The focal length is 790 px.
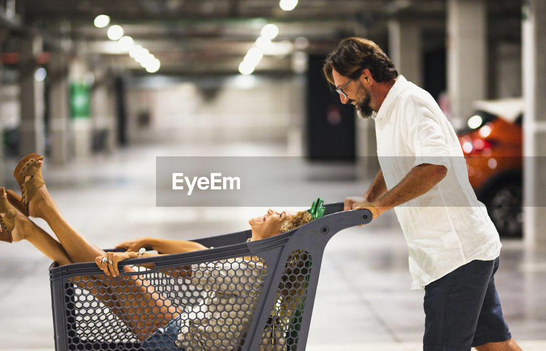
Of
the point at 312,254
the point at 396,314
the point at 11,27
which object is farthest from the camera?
the point at 11,27

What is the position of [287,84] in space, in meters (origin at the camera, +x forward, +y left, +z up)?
(53.72, -1.02, 6.20)

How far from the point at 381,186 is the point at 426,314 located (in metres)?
0.61

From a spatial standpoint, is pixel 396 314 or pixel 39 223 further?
pixel 39 223

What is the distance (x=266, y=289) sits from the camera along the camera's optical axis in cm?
276

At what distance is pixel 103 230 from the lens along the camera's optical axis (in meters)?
11.1

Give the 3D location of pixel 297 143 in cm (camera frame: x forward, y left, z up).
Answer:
(4410, -136, 177)

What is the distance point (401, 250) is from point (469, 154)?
1.73m

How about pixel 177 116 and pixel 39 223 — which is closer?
pixel 39 223

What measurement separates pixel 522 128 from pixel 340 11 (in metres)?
12.6

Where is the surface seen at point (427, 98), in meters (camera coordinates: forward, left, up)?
(2.97, -0.58, 0.29)

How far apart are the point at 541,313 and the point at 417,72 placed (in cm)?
1504

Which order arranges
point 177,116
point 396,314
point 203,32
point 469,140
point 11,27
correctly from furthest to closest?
point 177,116 → point 203,32 → point 11,27 → point 469,140 → point 396,314

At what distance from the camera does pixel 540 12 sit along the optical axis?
32.9 ft

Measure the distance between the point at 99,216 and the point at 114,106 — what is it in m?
35.4

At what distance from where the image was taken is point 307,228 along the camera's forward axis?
2741 mm

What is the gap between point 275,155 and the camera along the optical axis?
35.4 metres

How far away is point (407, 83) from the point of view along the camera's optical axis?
3.05 metres

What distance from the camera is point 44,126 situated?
40.3m

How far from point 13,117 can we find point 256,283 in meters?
42.1

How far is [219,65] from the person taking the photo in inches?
1696

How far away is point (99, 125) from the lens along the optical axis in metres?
39.8
